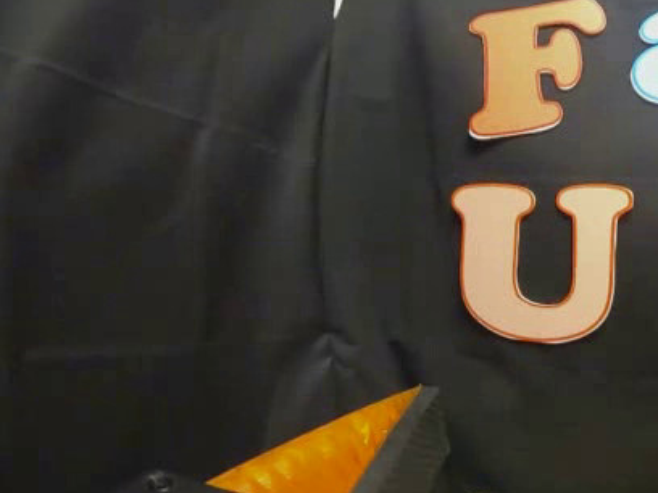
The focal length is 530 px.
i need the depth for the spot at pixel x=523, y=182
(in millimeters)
844 millimeters.
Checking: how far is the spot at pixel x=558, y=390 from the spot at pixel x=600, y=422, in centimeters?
9.9 centimeters.
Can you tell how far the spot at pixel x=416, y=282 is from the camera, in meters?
0.981 meters.
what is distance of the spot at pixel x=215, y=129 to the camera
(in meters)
0.819 meters.
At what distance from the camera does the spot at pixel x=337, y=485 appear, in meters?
0.109 meters.
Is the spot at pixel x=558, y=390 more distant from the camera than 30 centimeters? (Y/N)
Y.
